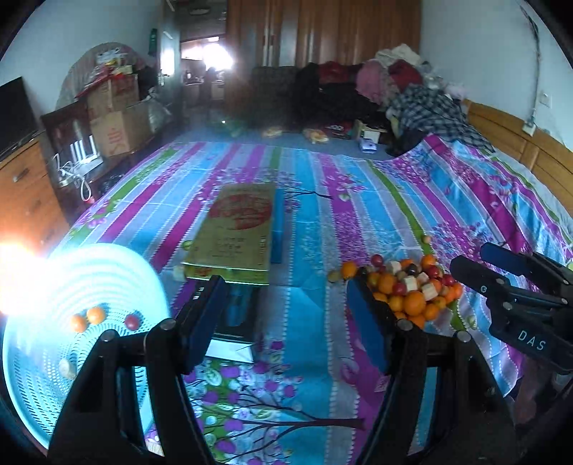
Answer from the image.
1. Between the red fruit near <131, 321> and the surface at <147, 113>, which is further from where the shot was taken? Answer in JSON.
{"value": "surface at <147, 113>"}
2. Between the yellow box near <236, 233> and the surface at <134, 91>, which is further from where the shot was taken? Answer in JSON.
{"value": "surface at <134, 91>"}
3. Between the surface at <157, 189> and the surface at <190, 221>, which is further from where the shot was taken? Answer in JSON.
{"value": "surface at <157, 189>"}
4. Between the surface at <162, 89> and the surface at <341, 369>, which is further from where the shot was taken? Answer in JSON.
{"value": "surface at <162, 89>"}
